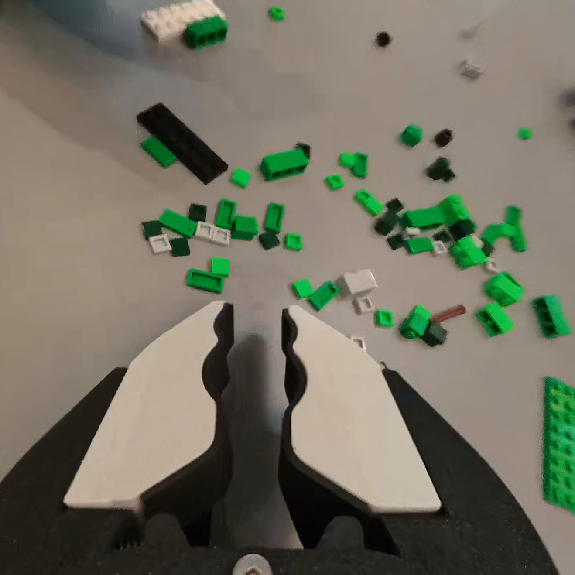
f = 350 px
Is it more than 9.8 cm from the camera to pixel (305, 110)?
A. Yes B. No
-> A. Yes
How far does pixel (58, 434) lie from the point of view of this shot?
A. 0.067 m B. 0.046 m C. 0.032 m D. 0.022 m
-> A. 0.067 m
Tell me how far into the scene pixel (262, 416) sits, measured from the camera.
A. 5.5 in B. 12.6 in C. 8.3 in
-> A. 5.5 in
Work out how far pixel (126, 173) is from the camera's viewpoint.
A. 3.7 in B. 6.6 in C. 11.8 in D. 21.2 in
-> B. 6.6 in
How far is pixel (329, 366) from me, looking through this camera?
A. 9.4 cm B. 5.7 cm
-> A. 9.4 cm
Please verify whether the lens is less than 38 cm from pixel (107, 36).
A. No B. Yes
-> B. Yes
